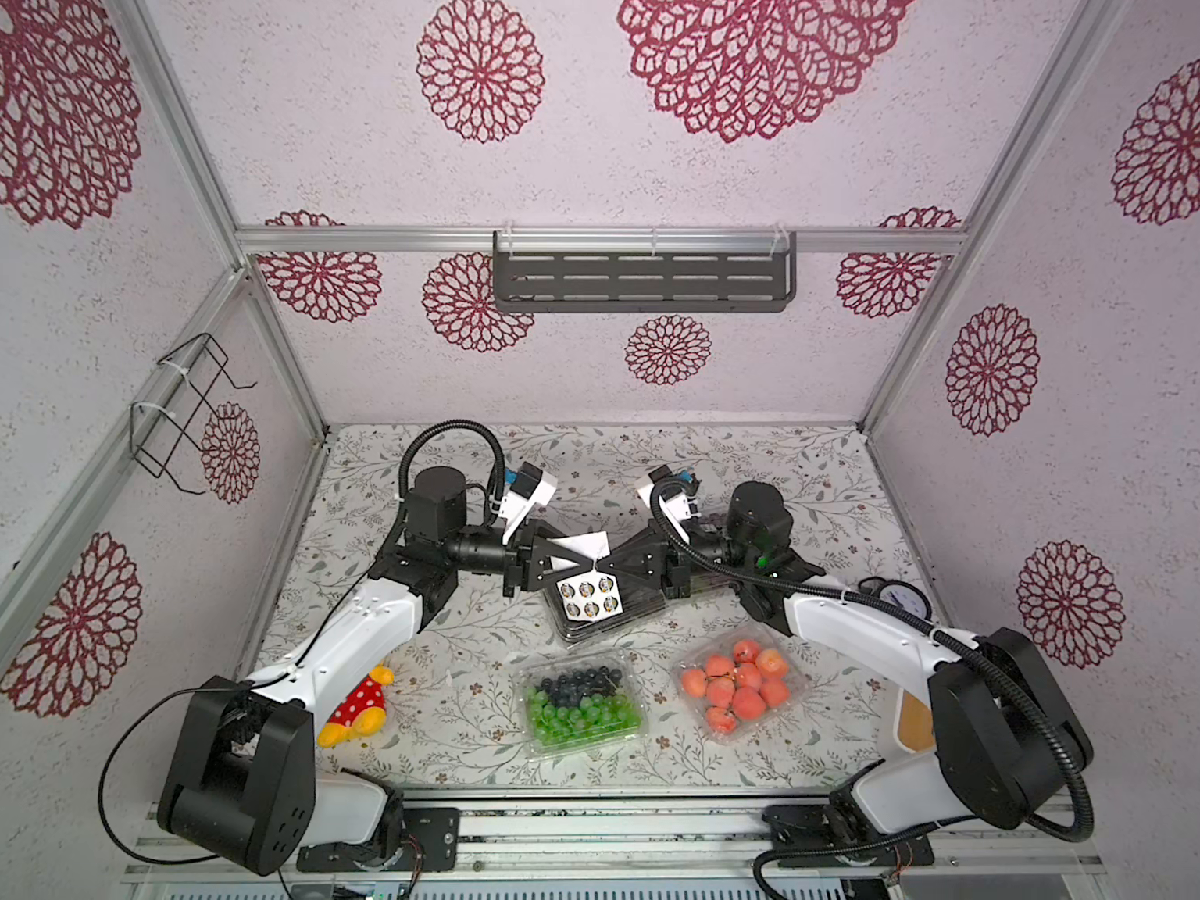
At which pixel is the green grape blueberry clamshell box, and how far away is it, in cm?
(576, 705), 82.4 cm
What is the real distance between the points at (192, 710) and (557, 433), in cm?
88.0
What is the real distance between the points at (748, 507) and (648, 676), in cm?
38.4
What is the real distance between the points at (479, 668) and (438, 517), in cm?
37.8
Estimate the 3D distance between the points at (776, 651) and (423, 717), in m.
0.531
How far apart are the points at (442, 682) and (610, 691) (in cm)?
25.8
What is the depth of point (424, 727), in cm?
84.9
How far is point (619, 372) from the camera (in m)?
1.190
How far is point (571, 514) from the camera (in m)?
1.098
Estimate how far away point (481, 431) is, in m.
0.612
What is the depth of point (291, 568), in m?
1.034
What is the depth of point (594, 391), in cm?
122.1
